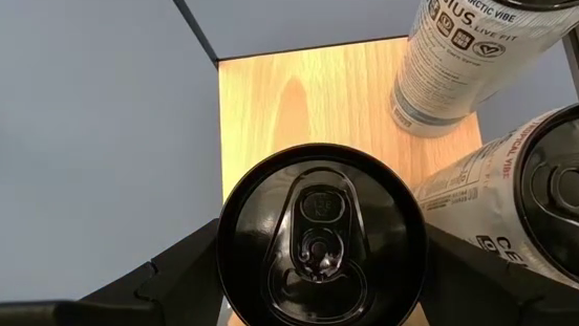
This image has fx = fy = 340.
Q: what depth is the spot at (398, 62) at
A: 27.2 centimetres
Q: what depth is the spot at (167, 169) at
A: 32.5 centimetres
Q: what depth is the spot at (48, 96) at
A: 35.3 centimetres
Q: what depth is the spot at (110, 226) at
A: 31.8 centimetres
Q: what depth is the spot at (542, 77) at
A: 29.4 centimetres
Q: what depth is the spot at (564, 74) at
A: 29.4 centimetres
